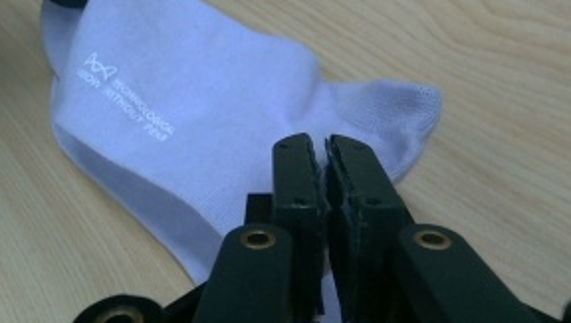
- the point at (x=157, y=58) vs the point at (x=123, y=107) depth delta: 1.0 in
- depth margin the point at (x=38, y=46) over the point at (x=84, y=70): 3.1 in
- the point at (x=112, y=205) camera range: 6.9 in
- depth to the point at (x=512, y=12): 7.7 in
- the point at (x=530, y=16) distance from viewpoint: 7.6 in
